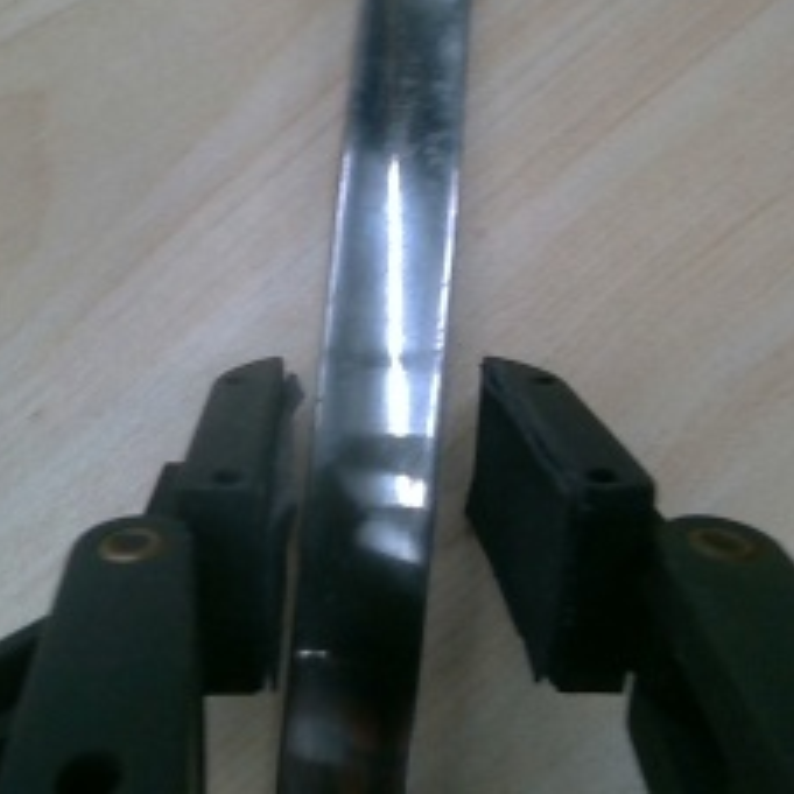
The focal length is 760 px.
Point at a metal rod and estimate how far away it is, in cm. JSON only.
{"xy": [386, 285], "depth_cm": 9.3}
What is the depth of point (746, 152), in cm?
12.3
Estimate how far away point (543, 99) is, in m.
0.12
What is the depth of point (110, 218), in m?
0.12
